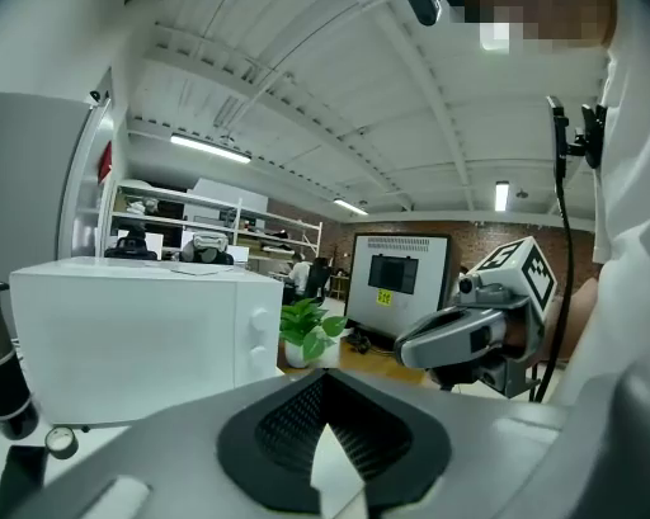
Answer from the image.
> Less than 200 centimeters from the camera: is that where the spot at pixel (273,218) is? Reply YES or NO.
NO
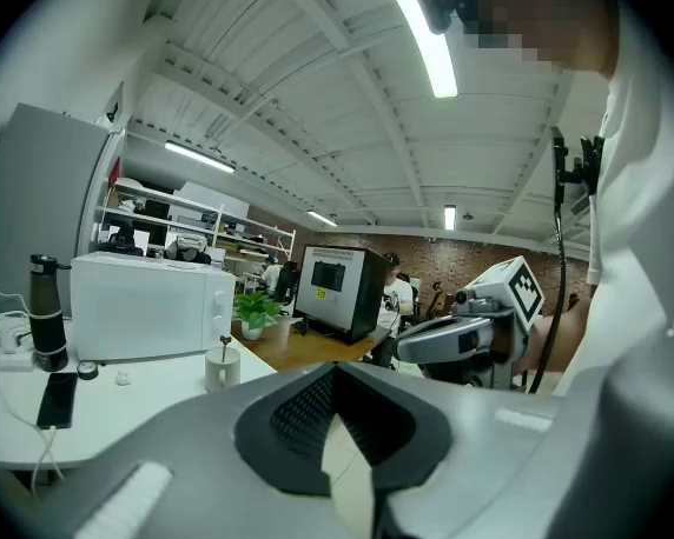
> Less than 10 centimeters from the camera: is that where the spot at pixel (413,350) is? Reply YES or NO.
NO
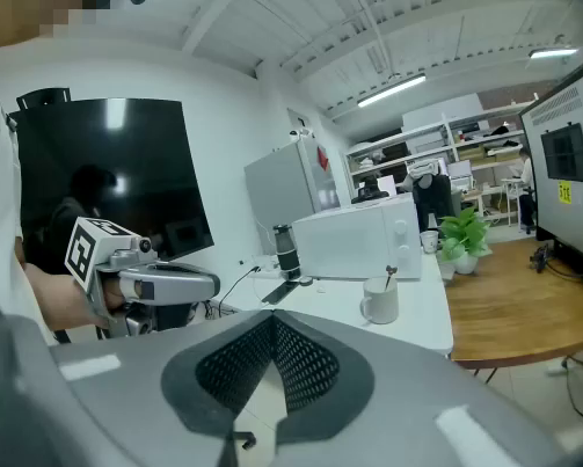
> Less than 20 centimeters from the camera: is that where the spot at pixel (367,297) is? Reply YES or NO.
NO
